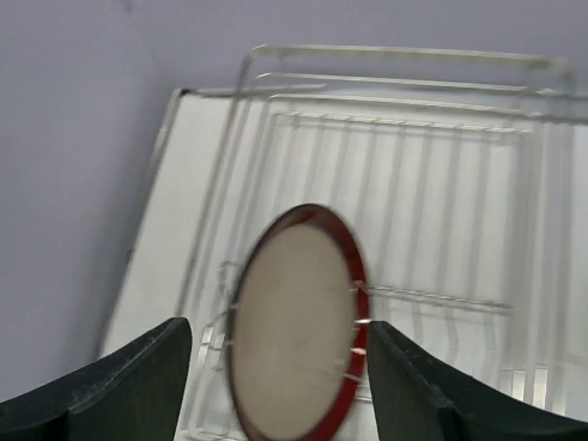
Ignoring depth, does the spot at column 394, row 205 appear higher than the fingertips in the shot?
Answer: yes
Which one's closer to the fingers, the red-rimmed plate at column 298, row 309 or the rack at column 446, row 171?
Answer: red-rimmed plate
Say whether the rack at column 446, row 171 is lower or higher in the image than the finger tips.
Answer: higher
